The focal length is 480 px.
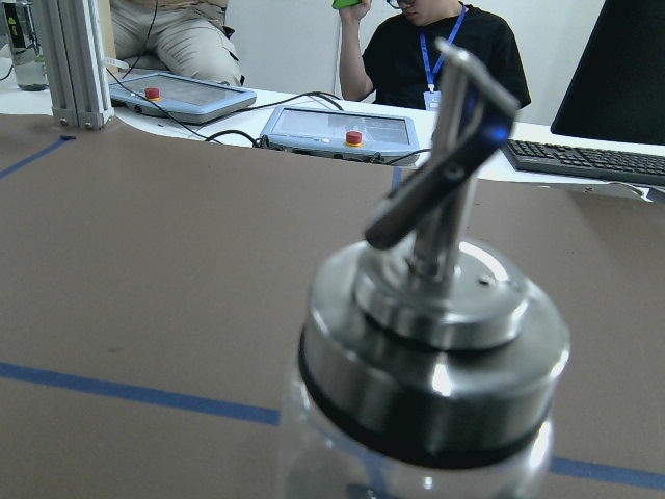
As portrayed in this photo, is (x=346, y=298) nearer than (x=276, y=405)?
Yes

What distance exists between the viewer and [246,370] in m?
0.29

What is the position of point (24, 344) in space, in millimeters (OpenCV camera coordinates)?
(-191, 60, 295)

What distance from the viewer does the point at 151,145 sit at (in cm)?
59.1

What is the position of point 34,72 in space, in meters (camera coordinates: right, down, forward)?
(-0.672, -0.395, 1.075)

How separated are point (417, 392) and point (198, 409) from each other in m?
0.22

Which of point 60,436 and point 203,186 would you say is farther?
point 203,186

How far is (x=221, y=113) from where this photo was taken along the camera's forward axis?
1.02m

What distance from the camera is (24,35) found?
1.02 metres

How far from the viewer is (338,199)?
0.51 meters

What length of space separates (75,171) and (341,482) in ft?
1.70

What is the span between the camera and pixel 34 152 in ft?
1.77

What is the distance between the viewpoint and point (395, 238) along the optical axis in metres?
0.09

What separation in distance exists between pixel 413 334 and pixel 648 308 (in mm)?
398

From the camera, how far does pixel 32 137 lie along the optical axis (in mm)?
573

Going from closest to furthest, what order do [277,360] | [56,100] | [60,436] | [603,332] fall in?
[60,436]
[277,360]
[603,332]
[56,100]

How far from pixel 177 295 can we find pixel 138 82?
91.9cm

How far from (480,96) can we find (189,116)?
3.188ft

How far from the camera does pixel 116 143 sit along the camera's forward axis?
0.58 m

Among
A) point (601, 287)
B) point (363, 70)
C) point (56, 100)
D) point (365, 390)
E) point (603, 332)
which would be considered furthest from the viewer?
point (363, 70)

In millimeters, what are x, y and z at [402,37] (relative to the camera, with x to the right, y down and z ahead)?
(232, -706, 1617)

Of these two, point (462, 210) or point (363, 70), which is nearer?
point (462, 210)

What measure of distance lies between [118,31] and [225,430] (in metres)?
1.59
